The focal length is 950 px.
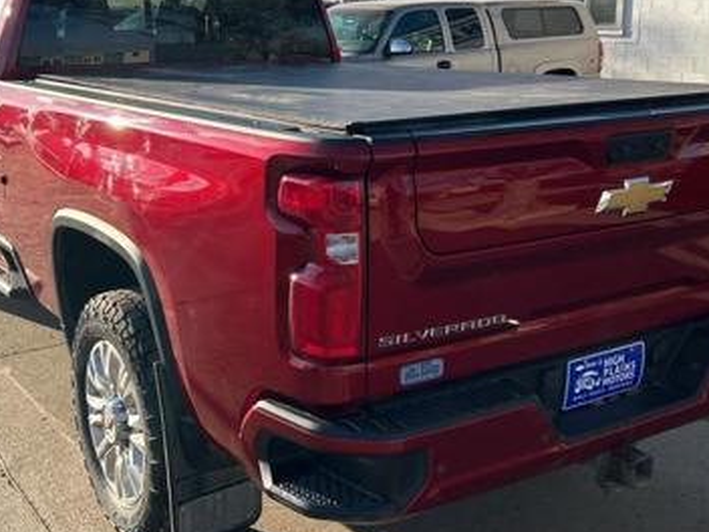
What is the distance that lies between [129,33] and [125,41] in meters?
0.05

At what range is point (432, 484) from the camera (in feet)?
7.75

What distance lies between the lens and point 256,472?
8.26 feet

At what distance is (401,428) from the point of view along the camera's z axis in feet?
7.60

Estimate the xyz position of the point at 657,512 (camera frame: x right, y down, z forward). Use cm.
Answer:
(112, 91, 362)

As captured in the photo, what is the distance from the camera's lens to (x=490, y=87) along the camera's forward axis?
3.59 m

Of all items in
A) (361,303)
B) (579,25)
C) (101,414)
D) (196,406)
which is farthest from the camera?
(579,25)

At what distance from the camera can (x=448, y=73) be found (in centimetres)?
433

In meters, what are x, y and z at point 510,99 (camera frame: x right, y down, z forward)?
(0.48, -0.51, 2.93)

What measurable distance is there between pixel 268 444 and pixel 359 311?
1.57ft

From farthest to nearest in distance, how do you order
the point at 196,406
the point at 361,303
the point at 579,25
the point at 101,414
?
the point at 579,25 > the point at 101,414 > the point at 196,406 > the point at 361,303

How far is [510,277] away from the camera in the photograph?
2.52 m

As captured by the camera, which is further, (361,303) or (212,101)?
(212,101)

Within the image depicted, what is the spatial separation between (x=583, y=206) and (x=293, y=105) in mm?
877

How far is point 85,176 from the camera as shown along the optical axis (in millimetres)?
3158

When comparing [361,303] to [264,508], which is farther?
[264,508]

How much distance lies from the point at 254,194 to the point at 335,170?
0.23 m

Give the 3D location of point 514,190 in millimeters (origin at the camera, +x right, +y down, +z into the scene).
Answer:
(407, -193, 2446)

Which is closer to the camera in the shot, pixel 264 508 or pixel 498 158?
pixel 498 158

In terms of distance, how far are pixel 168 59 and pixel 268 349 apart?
2678mm

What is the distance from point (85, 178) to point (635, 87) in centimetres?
192

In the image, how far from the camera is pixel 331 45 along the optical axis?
526cm

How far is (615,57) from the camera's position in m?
14.9
